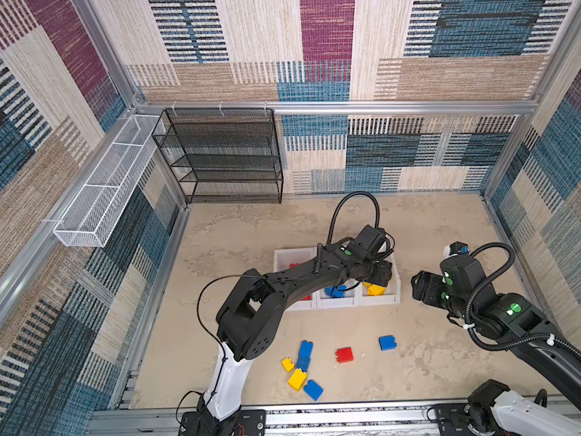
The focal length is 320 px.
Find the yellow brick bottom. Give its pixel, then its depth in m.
(296, 381), 0.794 m
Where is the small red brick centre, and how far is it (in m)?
(342, 355), 0.850 m
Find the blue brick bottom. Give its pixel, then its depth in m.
(312, 388), 0.802 m
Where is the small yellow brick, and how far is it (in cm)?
(287, 364), 83.1 cm
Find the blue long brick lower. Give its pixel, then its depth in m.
(306, 347), 0.863 m
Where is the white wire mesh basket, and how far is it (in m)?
(91, 215), 0.718 m
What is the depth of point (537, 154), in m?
0.977
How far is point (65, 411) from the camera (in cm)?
69.6
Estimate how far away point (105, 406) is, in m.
0.817
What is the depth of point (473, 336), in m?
0.534
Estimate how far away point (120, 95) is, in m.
0.900
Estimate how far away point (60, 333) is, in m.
0.687
